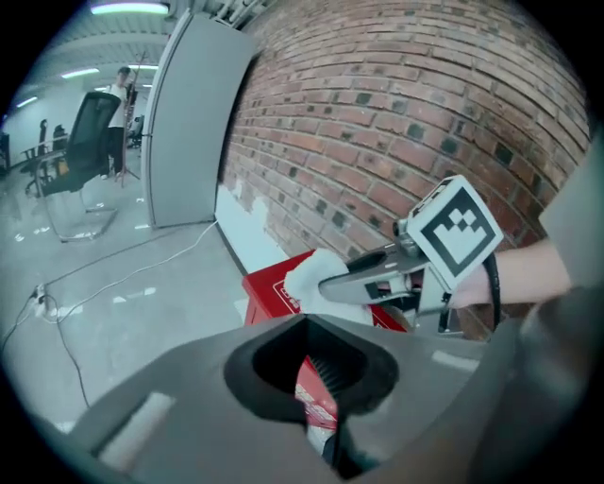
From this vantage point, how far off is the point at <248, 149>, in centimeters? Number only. 71.3
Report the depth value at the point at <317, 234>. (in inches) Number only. 18.9
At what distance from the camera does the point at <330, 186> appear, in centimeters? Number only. 41.4
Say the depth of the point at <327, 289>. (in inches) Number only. 6.5
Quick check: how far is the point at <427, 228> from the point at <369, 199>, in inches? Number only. 11.4
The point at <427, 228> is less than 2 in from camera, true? no
